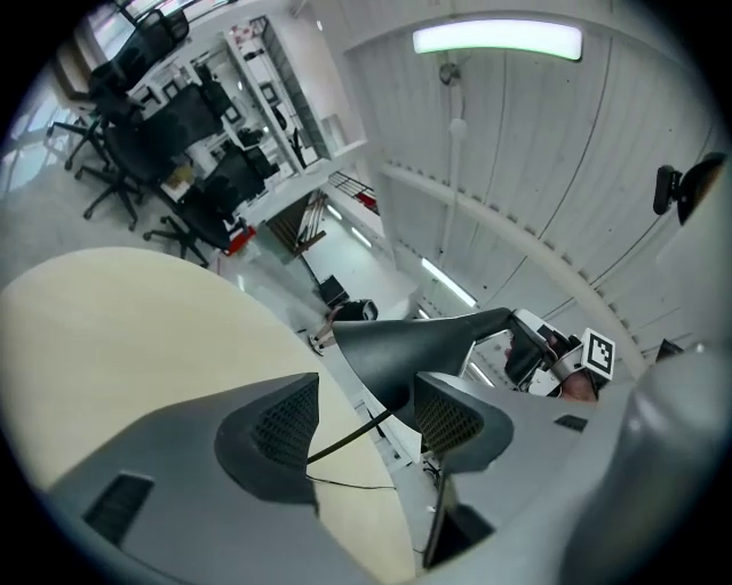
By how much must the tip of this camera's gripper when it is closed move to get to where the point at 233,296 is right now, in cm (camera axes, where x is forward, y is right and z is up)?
(36.2, -43.6, 3.8)

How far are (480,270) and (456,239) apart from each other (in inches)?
24.40

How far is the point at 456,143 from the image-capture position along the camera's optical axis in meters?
1.370

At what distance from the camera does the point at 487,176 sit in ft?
4.533

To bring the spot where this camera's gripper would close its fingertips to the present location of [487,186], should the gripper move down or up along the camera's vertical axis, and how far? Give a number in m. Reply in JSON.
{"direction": "up", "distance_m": 1.188}

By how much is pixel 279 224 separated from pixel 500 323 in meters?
5.434

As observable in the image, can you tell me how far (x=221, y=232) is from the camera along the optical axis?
3.886 feet

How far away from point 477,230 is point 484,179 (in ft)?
2.354

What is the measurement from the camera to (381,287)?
5.108 m

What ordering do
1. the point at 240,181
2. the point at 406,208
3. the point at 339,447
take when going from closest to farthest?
the point at 339,447, the point at 240,181, the point at 406,208

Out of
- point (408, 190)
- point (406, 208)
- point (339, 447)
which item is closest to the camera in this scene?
point (339, 447)

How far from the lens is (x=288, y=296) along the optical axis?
332.6 cm

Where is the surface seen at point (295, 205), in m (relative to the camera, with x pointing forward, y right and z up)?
(5.031, -2.337, 2.825)

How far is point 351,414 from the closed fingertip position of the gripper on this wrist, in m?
0.710

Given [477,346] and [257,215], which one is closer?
[257,215]

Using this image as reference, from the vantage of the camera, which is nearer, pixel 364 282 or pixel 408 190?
pixel 408 190

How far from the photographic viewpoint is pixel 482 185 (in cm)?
151.7

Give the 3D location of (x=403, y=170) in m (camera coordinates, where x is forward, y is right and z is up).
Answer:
(2.348, 0.557, 1.897)

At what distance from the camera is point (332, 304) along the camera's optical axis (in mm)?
4930

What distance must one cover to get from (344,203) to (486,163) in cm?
498.7

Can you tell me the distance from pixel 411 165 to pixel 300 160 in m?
1.575

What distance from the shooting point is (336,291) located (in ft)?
16.135

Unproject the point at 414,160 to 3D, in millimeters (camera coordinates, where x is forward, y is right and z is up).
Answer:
(2073, 673, 1882)

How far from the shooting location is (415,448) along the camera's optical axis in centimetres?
90.7

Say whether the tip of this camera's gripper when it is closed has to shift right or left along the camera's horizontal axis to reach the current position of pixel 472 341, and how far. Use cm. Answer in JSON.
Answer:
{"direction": "right", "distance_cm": 10.9}

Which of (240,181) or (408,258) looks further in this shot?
(408,258)

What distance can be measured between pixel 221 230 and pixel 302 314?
247.6 cm
